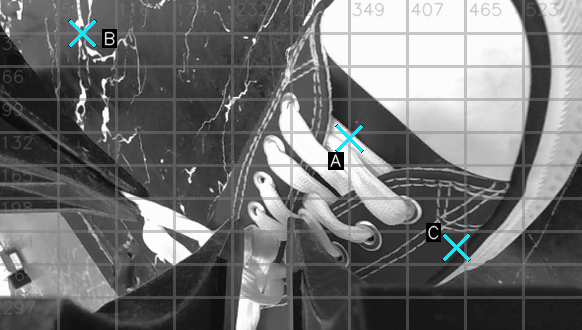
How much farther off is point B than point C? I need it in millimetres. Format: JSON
{"estimate_mm": 177}
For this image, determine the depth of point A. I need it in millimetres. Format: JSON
{"estimate_mm": 129}
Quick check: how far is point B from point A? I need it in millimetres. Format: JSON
{"estimate_mm": 253}
